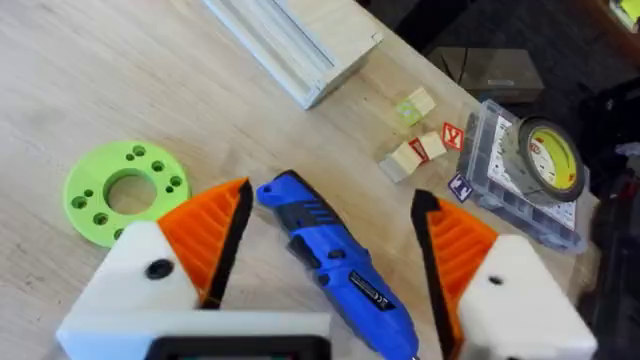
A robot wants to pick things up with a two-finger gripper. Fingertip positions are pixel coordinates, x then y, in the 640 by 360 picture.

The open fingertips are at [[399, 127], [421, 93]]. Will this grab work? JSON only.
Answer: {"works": true}

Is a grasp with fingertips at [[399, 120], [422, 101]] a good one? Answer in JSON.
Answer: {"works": true}

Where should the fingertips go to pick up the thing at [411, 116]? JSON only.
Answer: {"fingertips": [[385, 99], [434, 114]]}

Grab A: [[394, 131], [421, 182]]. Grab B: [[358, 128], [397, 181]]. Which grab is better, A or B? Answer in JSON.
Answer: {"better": "A", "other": "off_balance"}

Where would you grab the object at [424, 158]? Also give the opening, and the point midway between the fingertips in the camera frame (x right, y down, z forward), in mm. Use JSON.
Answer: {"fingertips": [[408, 133], [429, 170]], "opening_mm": 51, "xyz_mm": [113, -27, 435]}

